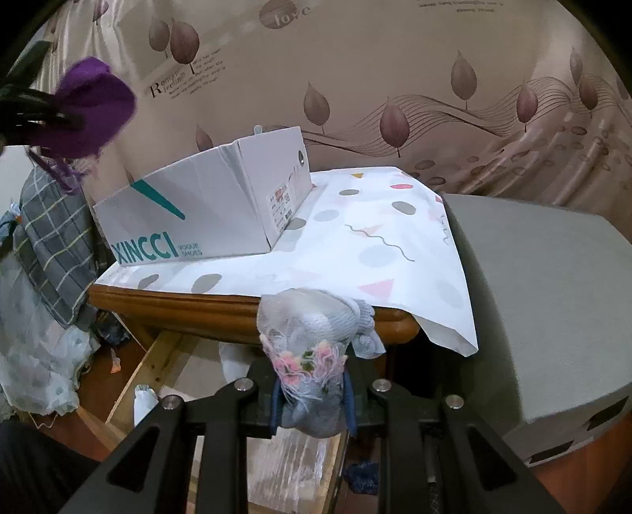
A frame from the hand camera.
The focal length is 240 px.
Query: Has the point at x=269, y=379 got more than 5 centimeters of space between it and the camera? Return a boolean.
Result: true
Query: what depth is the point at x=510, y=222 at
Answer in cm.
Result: 26.1 centimeters
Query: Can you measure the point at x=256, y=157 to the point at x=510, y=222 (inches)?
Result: 13.7 inches
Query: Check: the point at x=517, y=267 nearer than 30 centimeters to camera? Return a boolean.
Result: true
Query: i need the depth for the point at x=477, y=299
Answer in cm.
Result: 19.4 centimeters
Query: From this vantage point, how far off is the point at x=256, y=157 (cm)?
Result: 21.2 centimeters
